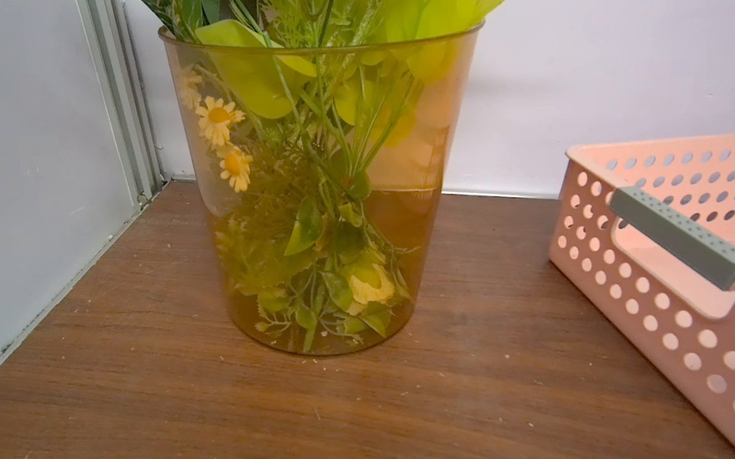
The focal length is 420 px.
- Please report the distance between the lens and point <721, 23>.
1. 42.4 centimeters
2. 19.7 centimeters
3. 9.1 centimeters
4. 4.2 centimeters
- 1
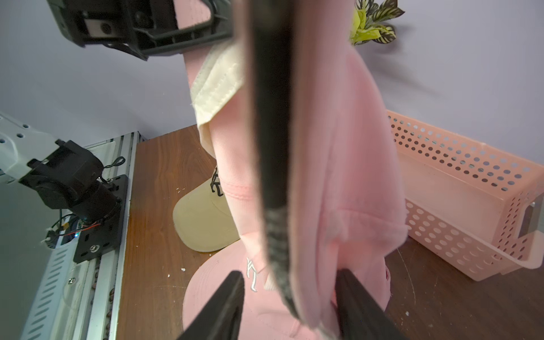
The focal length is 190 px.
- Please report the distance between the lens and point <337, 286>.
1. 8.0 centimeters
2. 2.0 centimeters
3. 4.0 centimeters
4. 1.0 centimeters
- 1
